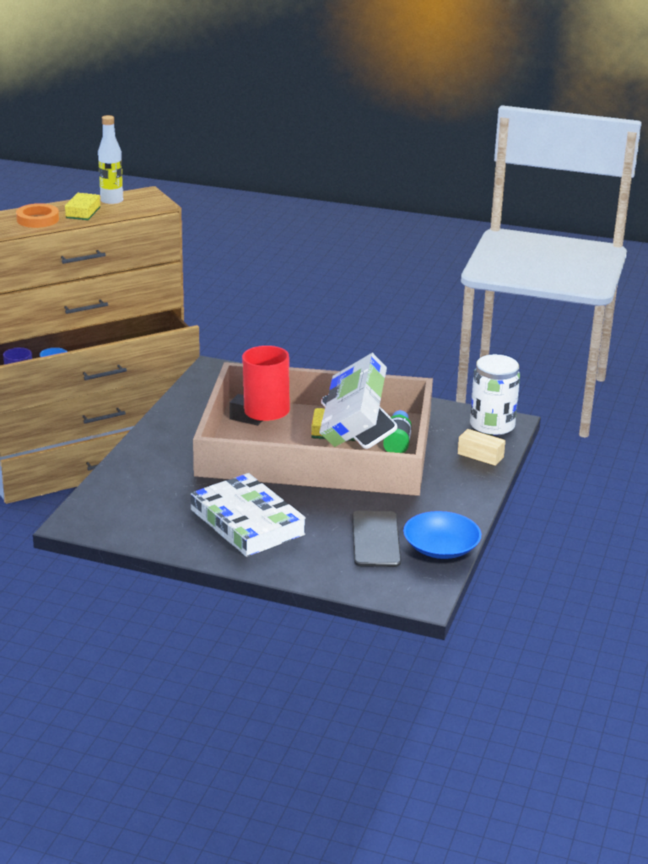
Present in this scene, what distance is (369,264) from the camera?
18.404 feet

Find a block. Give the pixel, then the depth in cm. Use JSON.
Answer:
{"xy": [481, 446], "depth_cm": 273.3}

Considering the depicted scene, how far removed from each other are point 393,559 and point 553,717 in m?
1.126

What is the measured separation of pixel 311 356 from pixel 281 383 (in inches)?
86.63

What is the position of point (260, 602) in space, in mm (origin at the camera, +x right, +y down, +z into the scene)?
(-158, 425, 3758)

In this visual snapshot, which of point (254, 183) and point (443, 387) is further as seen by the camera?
point (254, 183)

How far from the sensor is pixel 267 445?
2627 millimetres

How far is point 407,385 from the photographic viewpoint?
112.64 inches

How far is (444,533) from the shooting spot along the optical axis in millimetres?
2528

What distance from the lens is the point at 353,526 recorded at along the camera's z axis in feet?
8.313

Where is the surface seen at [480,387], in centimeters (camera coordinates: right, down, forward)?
(28.9, -8.2, 278.9)

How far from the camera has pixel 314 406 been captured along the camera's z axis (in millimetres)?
2905

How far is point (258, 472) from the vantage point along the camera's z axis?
8.716 feet

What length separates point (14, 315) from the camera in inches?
156.53

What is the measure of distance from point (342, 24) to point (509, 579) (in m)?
2.755

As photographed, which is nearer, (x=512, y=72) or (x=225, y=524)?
(x=225, y=524)

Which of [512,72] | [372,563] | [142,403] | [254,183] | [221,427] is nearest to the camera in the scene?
[372,563]

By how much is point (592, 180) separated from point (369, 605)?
3.784 meters

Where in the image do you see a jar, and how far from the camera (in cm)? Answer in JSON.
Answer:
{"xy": [494, 395], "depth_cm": 278.1}
